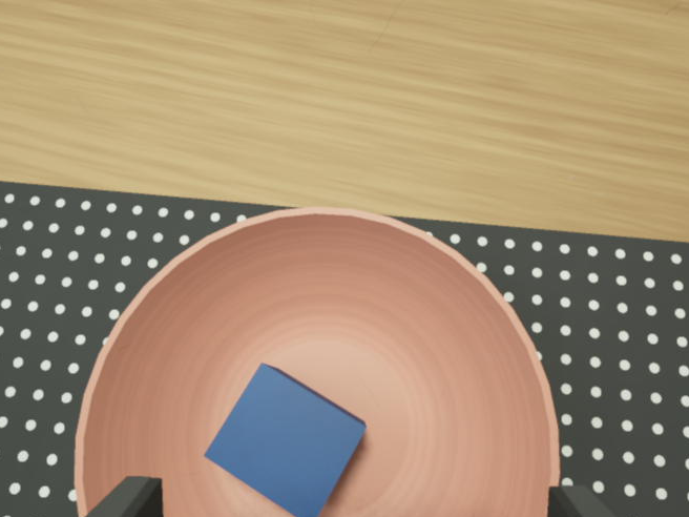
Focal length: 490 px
<question>Need the farther of the block located at (287, 441) and the bowl located at (356, 348) from the camera. Tell me briefly.</question>
<answer>That would be the bowl.</answer>
<question>For this image, is the camera closer to the point at (225, 17) or not, when compared with the point at (546, 235)?</question>
<answer>no</answer>
<question>Report the depth value at the point at (228, 453). Tell me briefly.</question>
<answer>It's 0.176 metres away.</answer>
